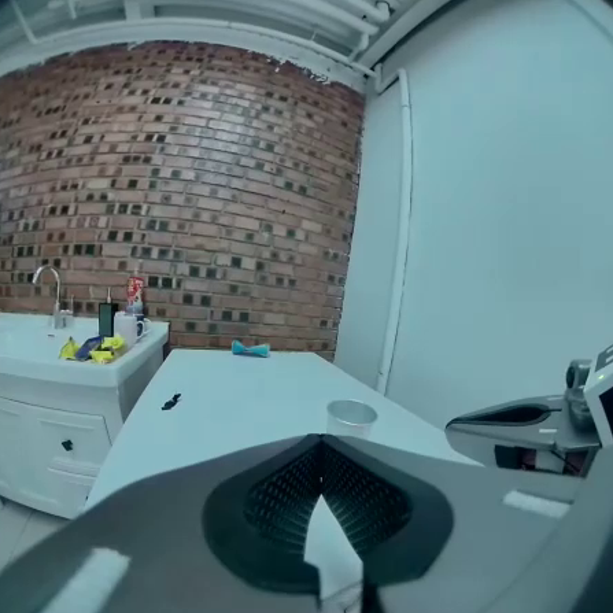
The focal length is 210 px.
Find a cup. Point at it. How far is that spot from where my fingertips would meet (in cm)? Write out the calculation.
Where the fingertips would meet: pixel (333, 428), depth ~ 11.0 cm
Cup: pixel (349, 416), depth ~ 31.2 cm
Forward = object depth - fingertip depth = 31.2 - 11.0 = 20.2 cm
Right of the fingertips ~ 3.9 cm
Down from the fingertips ~ 7.8 cm
Total distance = sqrt(forward**2 + right**2 + down**2) = sqrt(20.2**2 + 3.9**2 + 7.8**2) = 22.0 cm
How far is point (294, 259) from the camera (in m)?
0.957
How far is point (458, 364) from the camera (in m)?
0.544
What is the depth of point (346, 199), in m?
1.003
